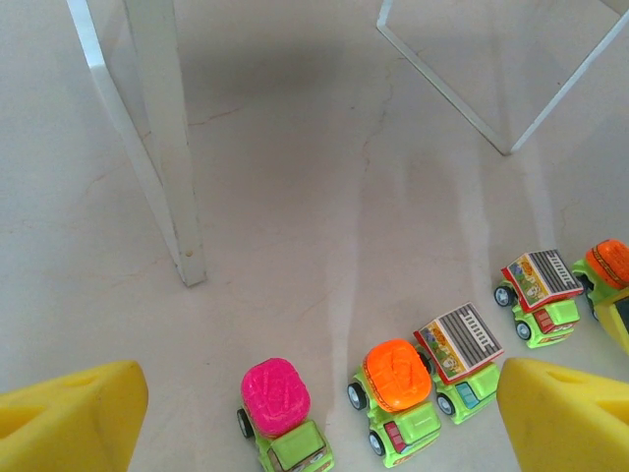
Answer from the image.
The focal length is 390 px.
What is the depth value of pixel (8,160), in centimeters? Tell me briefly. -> Along the camera's viewing axis, pixel (8,160) is 23.3 centimeters out.
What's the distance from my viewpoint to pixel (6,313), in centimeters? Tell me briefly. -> The distance between the lens and pixel (6,313) is 18.6 centimeters.
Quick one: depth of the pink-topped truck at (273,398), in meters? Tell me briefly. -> Seen from the camera, the pink-topped truck at (273,398) lies at a depth of 0.157 meters.
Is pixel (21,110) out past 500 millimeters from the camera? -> Nope
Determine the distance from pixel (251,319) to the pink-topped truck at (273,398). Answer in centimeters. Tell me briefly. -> The Euclidean distance from pixel (251,319) to the pink-topped truck at (273,398) measures 5.9 centimeters.
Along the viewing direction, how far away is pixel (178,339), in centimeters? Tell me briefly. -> From the lens, pixel (178,339) is about 19.5 centimeters away.
